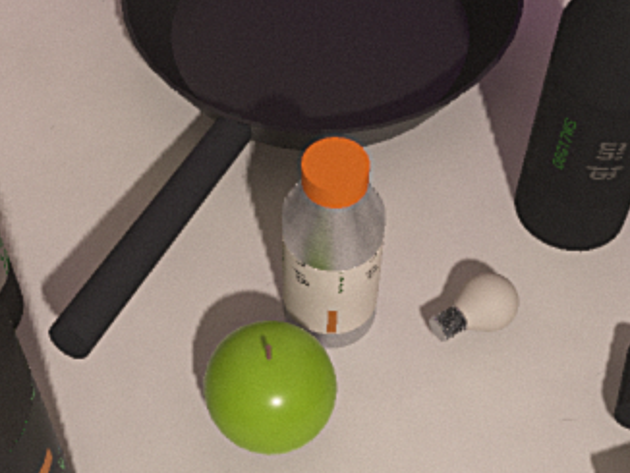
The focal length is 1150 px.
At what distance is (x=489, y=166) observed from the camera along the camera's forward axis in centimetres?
66.6

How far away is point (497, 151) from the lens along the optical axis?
2.206 ft

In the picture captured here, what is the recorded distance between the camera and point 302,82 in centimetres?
69.6

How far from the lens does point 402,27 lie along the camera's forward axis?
0.722 metres

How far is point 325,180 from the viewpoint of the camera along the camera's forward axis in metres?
0.504

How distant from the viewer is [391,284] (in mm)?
621

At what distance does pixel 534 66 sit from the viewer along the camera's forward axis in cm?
71.0

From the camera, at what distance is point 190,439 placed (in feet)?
1.864
